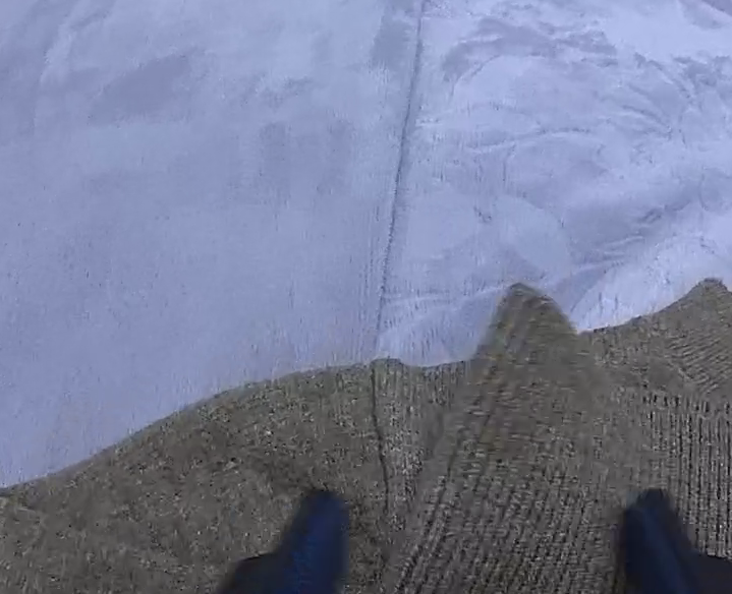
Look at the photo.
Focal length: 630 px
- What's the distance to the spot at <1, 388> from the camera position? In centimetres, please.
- 13.6 cm from the camera.
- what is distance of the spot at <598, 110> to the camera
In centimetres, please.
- It's roughly 19.8 cm from the lens.
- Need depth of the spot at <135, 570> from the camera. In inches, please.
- That's 4.4 in.
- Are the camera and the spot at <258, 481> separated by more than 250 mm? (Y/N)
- N.
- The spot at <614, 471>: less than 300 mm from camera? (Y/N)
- Y.
